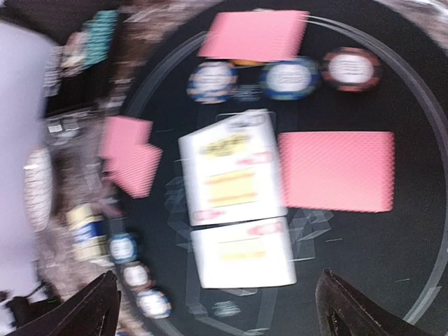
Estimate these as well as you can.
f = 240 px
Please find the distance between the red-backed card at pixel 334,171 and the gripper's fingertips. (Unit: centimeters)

about 13.7 cm

